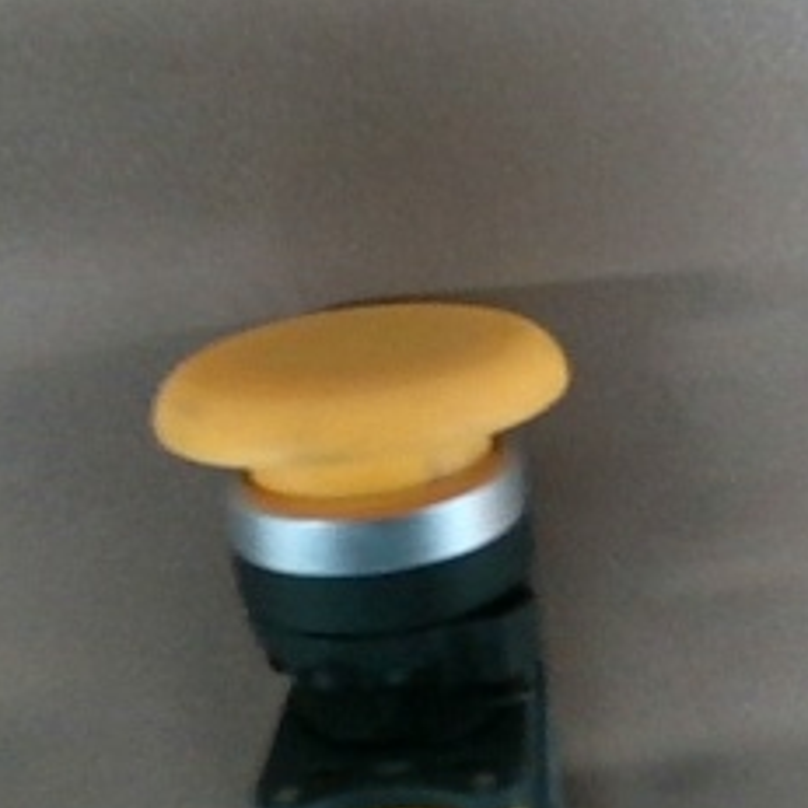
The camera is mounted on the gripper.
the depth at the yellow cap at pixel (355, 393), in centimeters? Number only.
12
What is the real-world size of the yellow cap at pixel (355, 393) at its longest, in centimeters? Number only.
4
